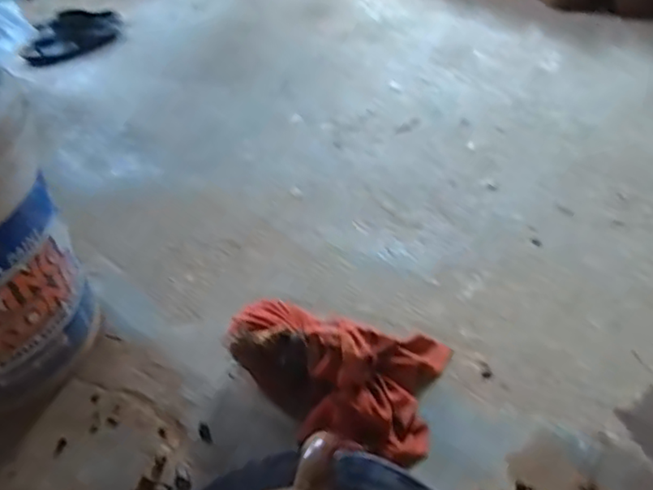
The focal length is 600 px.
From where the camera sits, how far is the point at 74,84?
57.42 inches

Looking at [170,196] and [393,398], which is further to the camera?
[170,196]

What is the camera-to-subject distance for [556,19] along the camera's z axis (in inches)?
59.11

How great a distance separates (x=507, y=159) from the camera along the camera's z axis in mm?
1097

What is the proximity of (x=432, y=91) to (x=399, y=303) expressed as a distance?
0.612m

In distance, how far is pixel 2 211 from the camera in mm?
632

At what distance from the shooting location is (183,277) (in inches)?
36.52

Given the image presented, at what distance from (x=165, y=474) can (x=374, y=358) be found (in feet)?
0.928

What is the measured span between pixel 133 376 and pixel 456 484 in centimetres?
43.3

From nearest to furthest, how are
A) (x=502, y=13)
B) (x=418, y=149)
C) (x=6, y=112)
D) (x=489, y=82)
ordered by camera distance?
(x=6, y=112) < (x=418, y=149) < (x=489, y=82) < (x=502, y=13)

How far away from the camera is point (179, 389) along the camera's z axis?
30.63 inches

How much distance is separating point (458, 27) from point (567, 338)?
0.965 metres

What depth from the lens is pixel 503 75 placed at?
1.312 m

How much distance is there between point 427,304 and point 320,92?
637 millimetres

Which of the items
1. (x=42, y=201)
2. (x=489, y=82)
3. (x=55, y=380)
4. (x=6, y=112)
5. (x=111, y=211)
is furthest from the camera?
(x=489, y=82)

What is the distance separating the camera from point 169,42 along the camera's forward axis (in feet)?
4.988

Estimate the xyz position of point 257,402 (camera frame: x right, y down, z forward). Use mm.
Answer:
(-87, 199, 753)

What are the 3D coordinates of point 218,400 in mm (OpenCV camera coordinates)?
(-138, 199, 762)

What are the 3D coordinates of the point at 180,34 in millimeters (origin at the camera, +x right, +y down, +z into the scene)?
(-382, -551, 1559)

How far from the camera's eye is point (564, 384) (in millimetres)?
756

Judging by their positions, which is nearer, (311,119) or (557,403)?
(557,403)

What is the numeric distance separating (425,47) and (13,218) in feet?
3.469

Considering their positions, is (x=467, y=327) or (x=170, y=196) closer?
(x=467, y=327)
